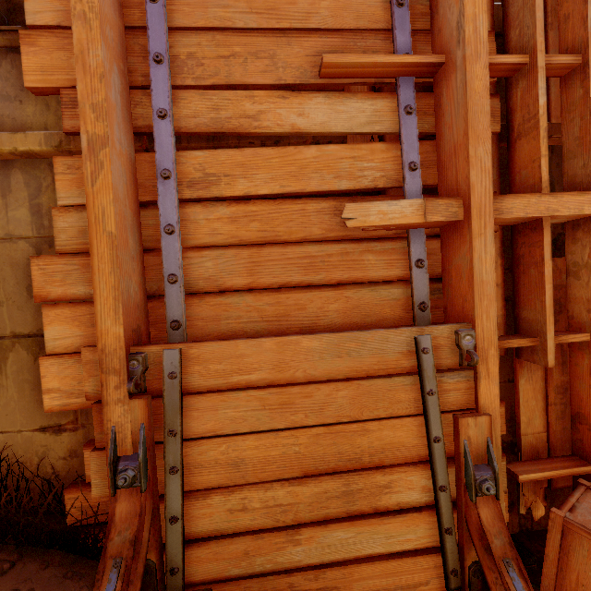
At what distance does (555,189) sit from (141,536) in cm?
336

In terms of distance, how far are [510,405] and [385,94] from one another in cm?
237

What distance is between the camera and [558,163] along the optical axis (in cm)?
218

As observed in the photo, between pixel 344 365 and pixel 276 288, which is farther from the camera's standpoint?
pixel 276 288

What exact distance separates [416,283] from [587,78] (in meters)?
1.63

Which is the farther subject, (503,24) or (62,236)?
(503,24)

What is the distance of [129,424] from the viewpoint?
1.49m

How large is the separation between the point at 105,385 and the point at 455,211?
6.91 feet

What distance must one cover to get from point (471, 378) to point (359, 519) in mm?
1033

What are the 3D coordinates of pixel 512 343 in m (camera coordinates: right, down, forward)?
(1.37, 0.30, 1.87)

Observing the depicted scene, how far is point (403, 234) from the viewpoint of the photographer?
1931mm

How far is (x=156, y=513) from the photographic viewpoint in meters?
1.53

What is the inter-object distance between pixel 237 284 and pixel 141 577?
149cm

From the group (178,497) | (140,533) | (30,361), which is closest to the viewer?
(140,533)

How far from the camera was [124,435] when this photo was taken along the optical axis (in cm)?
149

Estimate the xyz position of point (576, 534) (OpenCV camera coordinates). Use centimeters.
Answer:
(138, 117, 145)

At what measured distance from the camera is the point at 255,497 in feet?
5.32

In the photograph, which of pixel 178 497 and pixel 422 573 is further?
pixel 422 573

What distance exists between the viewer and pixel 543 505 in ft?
7.03

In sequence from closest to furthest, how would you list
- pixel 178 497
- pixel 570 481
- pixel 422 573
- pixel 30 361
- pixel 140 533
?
pixel 140 533 < pixel 178 497 < pixel 422 573 < pixel 30 361 < pixel 570 481

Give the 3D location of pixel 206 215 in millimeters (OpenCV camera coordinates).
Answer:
(-548, -491, 1816)

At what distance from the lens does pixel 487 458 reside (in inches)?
65.9

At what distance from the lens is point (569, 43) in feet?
6.30
